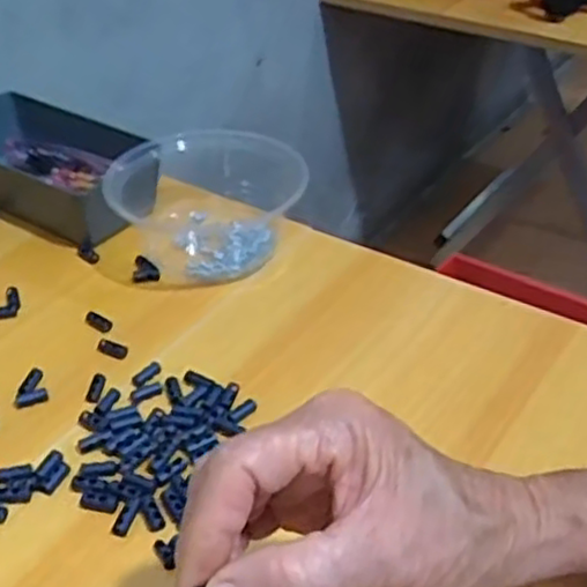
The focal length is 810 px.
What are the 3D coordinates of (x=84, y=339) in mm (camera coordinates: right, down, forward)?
(-132, 29, 510)

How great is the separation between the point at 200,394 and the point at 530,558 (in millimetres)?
235

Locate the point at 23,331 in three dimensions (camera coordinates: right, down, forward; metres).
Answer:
(-0.174, 0.024, 0.516)

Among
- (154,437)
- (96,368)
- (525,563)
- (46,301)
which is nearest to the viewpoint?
(525,563)

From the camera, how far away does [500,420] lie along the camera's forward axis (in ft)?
1.510

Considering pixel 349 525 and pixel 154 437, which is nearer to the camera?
pixel 349 525

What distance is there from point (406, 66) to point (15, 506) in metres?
1.091

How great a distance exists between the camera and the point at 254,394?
468 millimetres

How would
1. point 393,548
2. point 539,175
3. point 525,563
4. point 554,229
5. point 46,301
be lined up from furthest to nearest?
point 554,229
point 539,175
point 46,301
point 525,563
point 393,548

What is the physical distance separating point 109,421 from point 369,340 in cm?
17.1

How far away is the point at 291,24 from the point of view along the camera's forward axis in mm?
1034

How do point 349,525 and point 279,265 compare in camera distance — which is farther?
point 279,265

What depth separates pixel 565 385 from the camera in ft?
1.576

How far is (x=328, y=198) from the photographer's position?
1.218 meters

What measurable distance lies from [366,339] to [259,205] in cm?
17.1

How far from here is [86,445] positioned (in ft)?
1.439

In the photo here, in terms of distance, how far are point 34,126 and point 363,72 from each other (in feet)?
2.491

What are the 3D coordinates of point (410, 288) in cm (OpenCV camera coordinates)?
(8.0, -0.3, 55.1)

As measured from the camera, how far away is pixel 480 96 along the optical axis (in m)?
1.489

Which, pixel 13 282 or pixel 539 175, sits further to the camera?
pixel 539 175

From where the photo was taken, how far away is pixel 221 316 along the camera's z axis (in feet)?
1.737

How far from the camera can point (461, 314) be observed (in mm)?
531

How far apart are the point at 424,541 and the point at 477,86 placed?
1.306m
